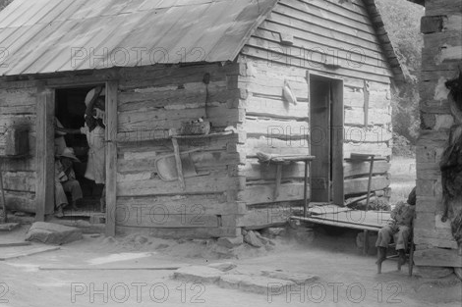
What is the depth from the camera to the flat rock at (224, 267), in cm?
894.5
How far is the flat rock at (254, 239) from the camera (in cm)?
1023.4
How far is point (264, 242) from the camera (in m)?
10.422
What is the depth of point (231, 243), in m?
10.070
